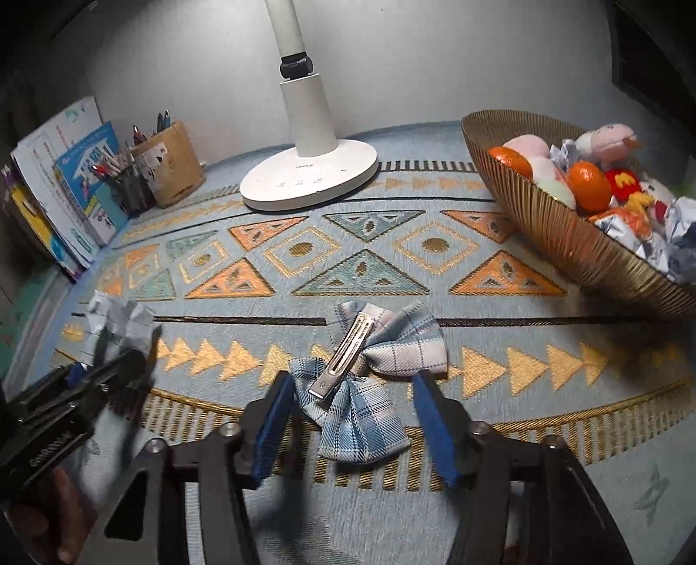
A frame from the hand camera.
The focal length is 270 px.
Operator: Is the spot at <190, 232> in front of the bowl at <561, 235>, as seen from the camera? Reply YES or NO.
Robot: NO
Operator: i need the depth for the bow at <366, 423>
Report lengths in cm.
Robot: I'd estimate 10.4cm.
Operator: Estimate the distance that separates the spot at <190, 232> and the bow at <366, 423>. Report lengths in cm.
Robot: Around 28.3cm.
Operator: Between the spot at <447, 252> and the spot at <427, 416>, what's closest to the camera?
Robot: Looks like the spot at <427, 416>.
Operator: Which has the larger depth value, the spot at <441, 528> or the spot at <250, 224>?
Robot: That's the spot at <250, 224>.
